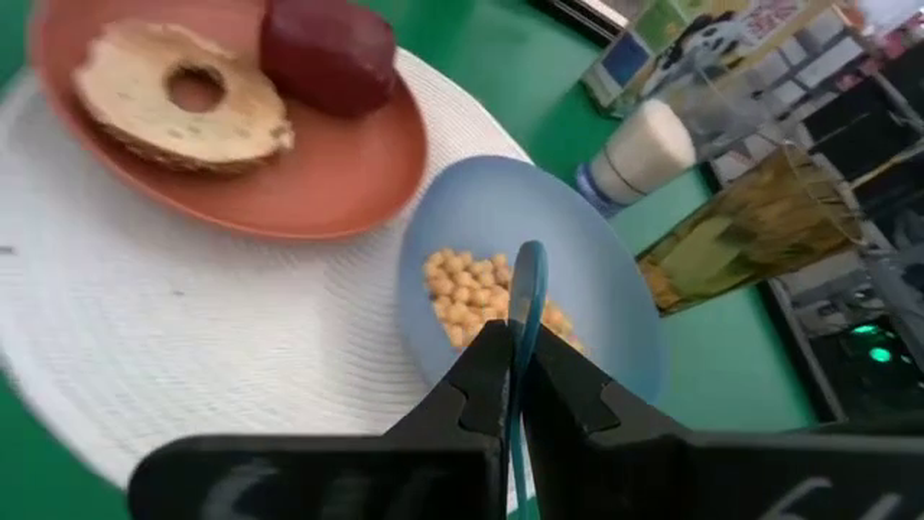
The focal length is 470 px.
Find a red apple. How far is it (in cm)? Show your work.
Location: (328, 48)
Edge pixels: (260, 58), (393, 58)
Span in pixels = 393 − 260 = 133 px
Physical span ≈ 7.9 cm
Distance = focal length × physical span ÷ span in pixels = 470 × 7.9 ÷ 133 = 27.9 cm
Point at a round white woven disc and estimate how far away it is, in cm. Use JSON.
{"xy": [188, 330], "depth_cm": 21.0}
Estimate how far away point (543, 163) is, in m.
0.455
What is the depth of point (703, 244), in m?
0.377
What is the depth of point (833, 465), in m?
0.033
